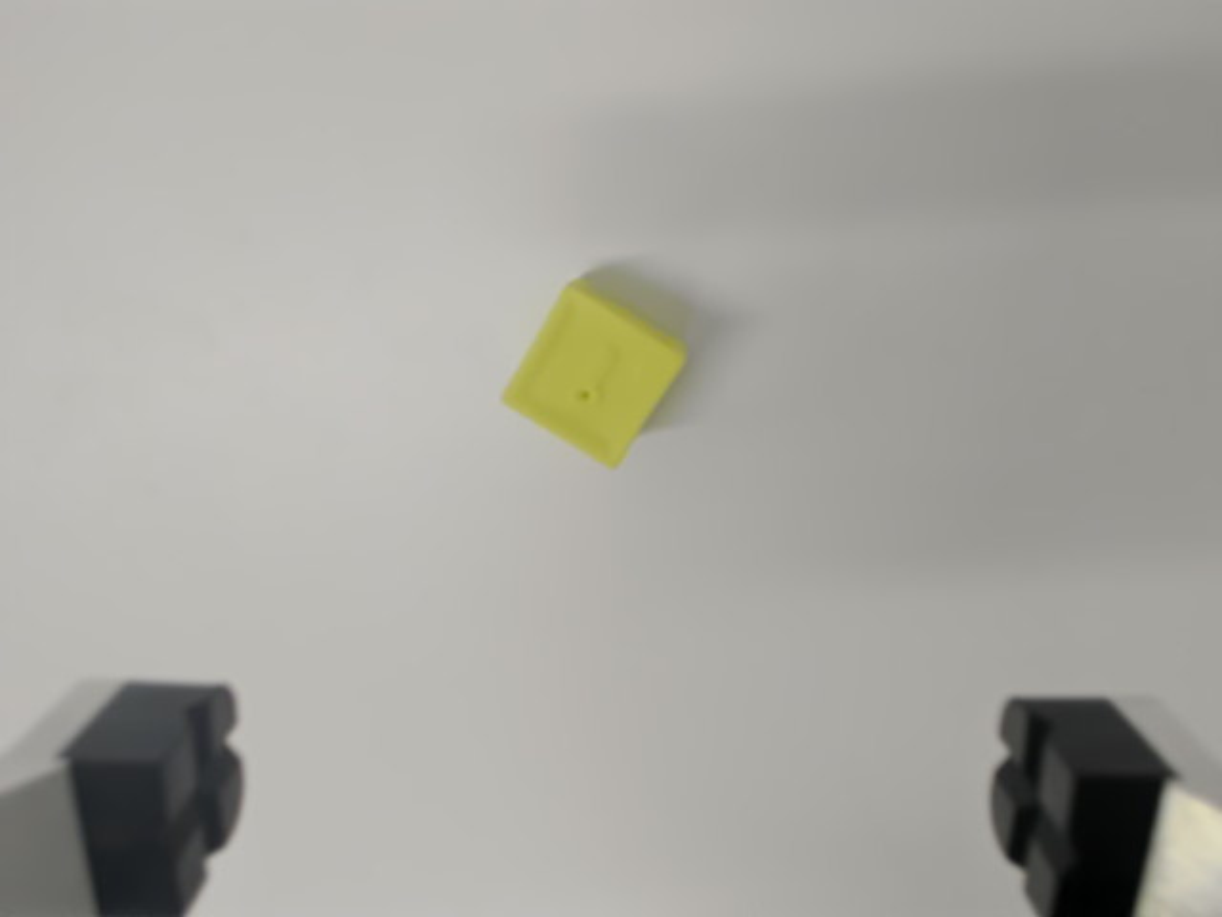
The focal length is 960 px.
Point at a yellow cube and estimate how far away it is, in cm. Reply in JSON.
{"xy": [600, 367], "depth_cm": 37.4}
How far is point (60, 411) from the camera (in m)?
0.43
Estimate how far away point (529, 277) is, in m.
0.42
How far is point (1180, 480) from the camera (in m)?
0.43
